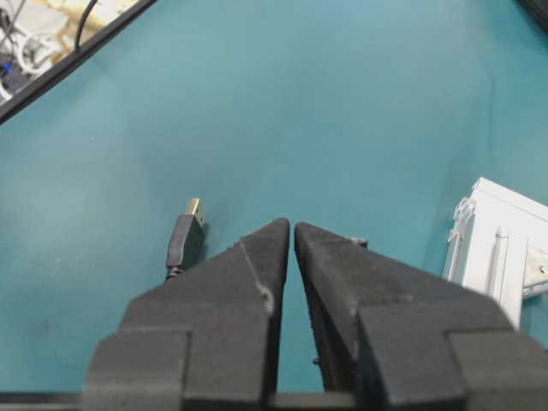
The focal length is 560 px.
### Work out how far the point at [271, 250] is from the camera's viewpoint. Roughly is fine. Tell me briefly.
The camera is separated from the point at [271, 250] by 5 inches.

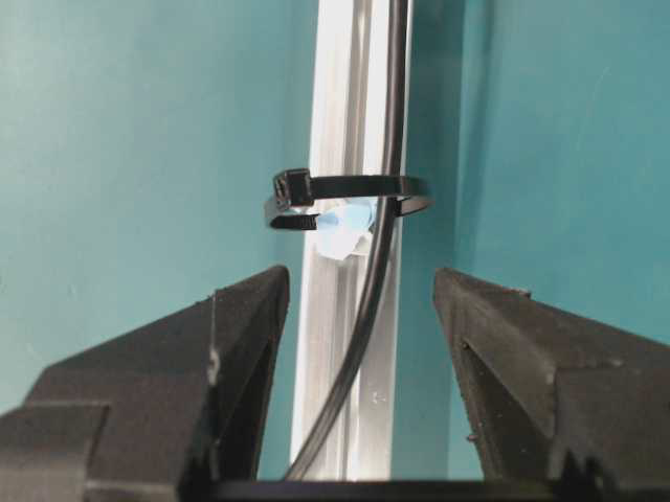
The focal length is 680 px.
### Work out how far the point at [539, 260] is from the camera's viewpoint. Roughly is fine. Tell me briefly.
The camera is separated from the point at [539, 260] by 9 inches.

